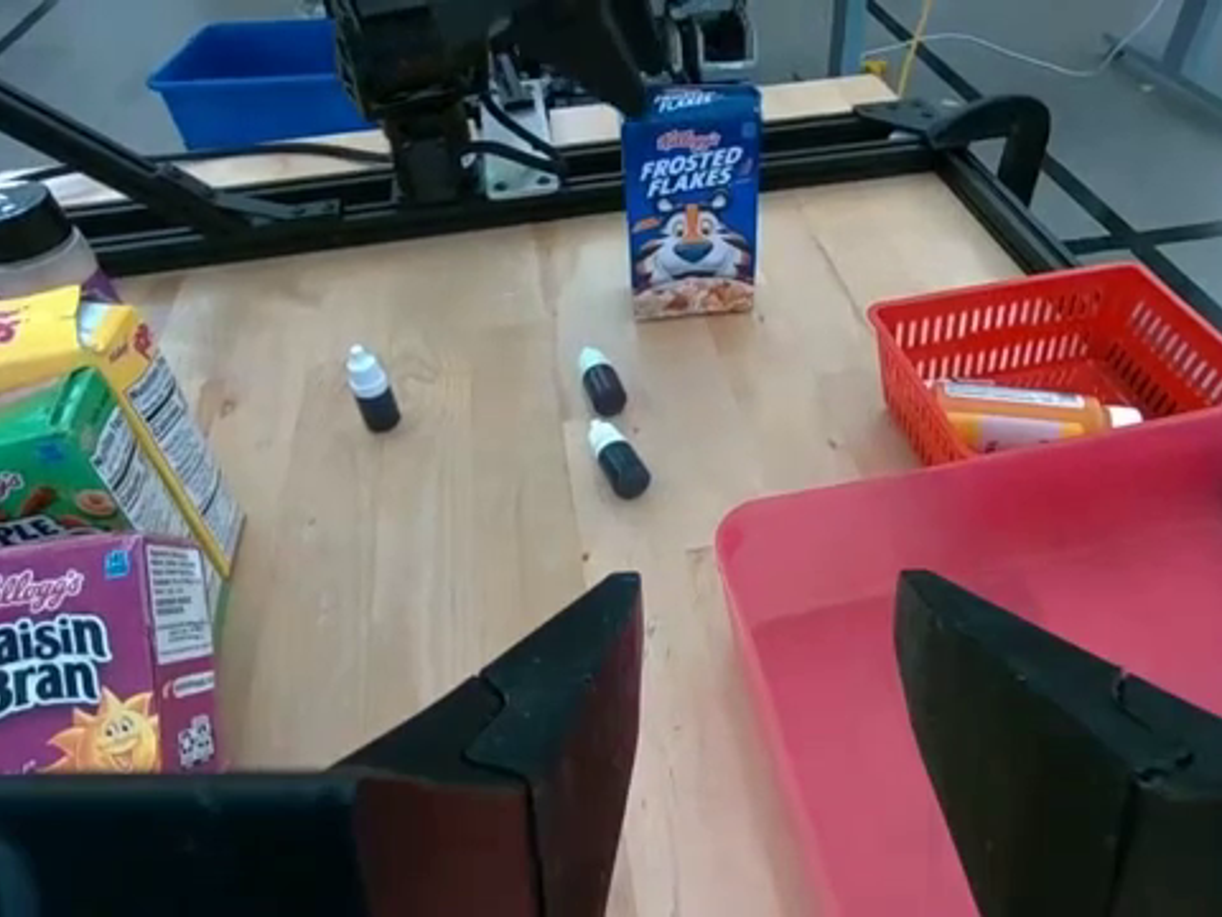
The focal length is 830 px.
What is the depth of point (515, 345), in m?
0.484
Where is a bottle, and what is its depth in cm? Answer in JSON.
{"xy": [11, 225], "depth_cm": 38.6}
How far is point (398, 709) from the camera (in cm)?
32.5
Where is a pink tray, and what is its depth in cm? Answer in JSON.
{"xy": [1210, 546], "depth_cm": 36.4}
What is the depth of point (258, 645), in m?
0.347
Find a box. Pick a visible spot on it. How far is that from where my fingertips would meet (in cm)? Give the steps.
Where the fingertips would meet: at (766, 602), depth: about 10.9 cm
Box: at (691, 151), depth: about 42.5 cm
Forward = object depth - fingertip depth = 42.5 - 10.9 = 31.6 cm
Right of the fingertips: about -0.8 cm
Down from the fingertips: about -17.9 cm
Total distance = sqrt(forward^2 + right^2 + down^2) = sqrt(31.6^2 + (-0.8)^2 + (-17.9)^2) = 36.3 cm
